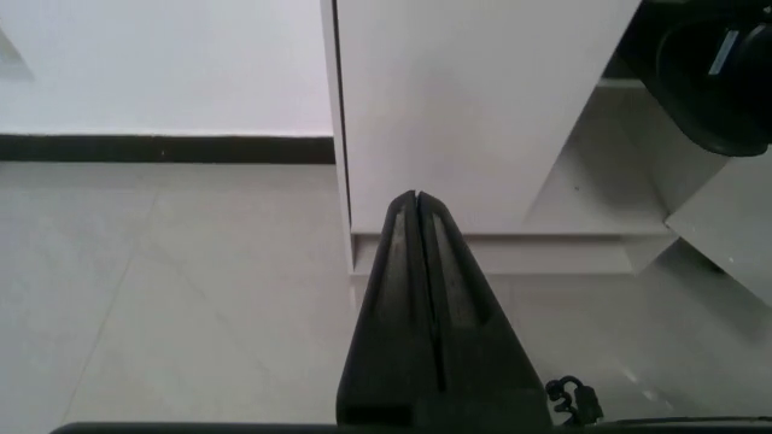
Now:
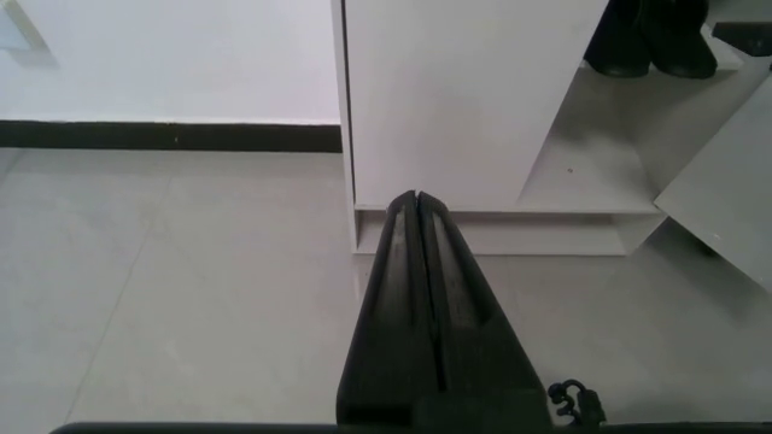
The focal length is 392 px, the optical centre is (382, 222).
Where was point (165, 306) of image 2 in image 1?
[151, 334]
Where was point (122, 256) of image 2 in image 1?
[105, 278]
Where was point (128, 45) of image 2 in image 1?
[108, 55]
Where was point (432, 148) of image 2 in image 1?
[432, 173]
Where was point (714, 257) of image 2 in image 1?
[723, 276]
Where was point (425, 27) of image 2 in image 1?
[425, 49]
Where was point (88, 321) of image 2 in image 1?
[68, 351]
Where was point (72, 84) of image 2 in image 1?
[50, 96]
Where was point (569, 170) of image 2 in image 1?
[576, 188]
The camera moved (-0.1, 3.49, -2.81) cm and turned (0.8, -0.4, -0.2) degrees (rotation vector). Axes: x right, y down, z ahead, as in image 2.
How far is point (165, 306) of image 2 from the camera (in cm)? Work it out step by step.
Same point in image 1: (151, 334)
Lens distortion: small
Without the rotation = (151, 334) rotated by (-0.8, 0.4, 0.2) degrees = (153, 339)
Parallax in y = 339 - 306 = 33 px
Pixels from centre = 339 - 222 = 117 px
Depth = (focal length · move down - pixels from centre · move ahead) / parallax = (392 · 3.49 - 117 · (-2.81)) / 33 = (1368.08 - (-328.77)) / 33 = 1696.85 / 33 = 51.4 cm
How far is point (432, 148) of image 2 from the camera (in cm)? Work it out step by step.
Same point in image 1: (432, 173)
Lens distortion: small
Without the rotation = (432, 173) rotated by (-0.8, 0.4, 0.2) degrees = (435, 179)
Parallax in y = 179 - 148 = 31 px
Pixels from centre = 179 - 222 = -43 px
Depth = (focal length · move down - pixels from centre · move ahead) / parallax = (392 · 3.49 - (-43) · (-2.81)) / 31 = (1368.08 - 120.83) / 31 = 1247.25 / 31 = 40.2 cm
